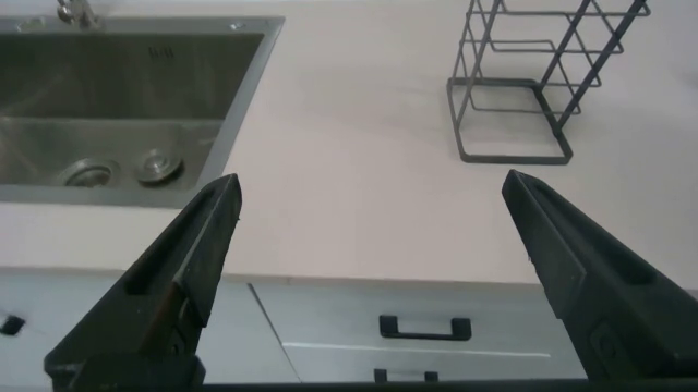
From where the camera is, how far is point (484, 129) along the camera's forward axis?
1.240 feet

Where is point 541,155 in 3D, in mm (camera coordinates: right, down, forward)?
(198, -46, 354)

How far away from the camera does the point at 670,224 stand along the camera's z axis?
0.300 meters

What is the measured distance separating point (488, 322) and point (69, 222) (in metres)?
0.417

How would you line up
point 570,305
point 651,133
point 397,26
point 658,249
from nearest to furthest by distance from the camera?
point 570,305 < point 658,249 < point 651,133 < point 397,26

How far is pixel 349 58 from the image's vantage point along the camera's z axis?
0.481 m

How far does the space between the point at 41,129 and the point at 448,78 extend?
0.732m

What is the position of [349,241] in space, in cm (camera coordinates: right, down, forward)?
(0.2, 3.4, 29.2)

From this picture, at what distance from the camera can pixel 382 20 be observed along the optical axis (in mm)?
563

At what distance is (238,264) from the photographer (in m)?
0.280

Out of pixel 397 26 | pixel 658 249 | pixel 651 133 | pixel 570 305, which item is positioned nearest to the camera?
pixel 570 305

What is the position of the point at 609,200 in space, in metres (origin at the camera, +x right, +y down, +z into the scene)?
(0.241, 0.000, 0.317)

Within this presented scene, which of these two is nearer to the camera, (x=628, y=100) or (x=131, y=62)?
(x=628, y=100)

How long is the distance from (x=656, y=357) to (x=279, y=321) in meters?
0.346

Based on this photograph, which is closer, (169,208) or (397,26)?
(169,208)

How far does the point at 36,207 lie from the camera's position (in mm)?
320

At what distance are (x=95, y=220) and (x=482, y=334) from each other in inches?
16.44

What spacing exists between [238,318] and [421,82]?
0.351 m

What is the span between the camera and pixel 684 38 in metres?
0.519

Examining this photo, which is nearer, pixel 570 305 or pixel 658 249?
pixel 570 305

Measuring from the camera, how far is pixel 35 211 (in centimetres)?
31.7

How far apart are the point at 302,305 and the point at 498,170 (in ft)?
0.754

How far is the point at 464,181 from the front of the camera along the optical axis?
33.3 centimetres
